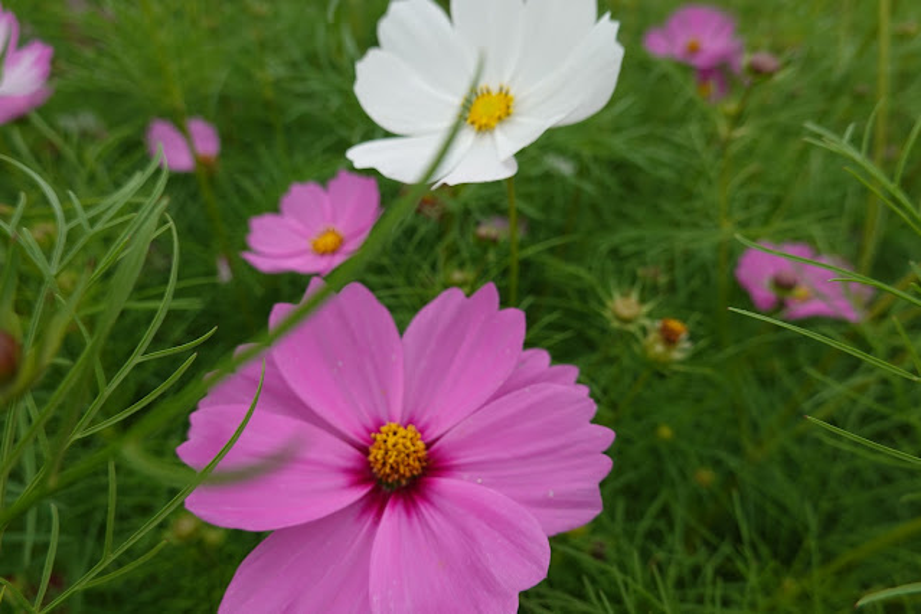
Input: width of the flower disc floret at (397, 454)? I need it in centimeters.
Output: 1.2 cm.
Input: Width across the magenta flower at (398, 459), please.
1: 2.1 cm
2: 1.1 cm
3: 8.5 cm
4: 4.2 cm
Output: 3: 8.5 cm
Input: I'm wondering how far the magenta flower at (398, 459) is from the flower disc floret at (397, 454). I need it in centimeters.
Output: 0.1 cm.
